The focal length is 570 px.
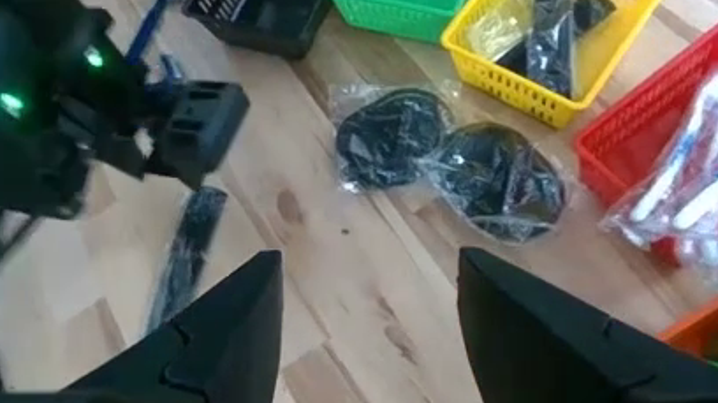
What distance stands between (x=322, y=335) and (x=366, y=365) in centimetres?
3.6

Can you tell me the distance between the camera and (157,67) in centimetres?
50.9

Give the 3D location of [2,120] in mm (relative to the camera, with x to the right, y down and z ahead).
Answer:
(-145, -33, 221)

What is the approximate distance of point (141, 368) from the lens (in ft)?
0.202

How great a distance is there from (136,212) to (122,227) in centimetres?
1.7

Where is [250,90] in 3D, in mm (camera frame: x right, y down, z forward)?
(-94, -96, 488)

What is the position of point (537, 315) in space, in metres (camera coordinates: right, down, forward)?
(0.024, 0.015, 0.079)

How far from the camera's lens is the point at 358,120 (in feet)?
1.483

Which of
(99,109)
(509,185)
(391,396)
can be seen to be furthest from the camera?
(509,185)

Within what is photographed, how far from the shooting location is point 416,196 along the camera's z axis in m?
0.433

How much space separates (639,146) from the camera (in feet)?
1.391

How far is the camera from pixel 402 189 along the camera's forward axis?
435mm

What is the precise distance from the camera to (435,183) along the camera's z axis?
1.378 ft

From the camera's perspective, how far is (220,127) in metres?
0.311

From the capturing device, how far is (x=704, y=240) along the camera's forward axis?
1.030 ft

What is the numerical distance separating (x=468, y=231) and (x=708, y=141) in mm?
157

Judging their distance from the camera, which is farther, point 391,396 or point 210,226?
point 210,226

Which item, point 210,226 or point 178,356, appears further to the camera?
point 210,226

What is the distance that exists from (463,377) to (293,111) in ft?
0.800

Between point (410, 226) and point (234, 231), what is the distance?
13.4 centimetres

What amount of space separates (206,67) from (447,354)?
12.50 inches

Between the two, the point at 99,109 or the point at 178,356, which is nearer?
the point at 178,356

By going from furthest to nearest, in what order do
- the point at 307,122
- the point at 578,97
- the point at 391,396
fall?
the point at 307,122, the point at 578,97, the point at 391,396
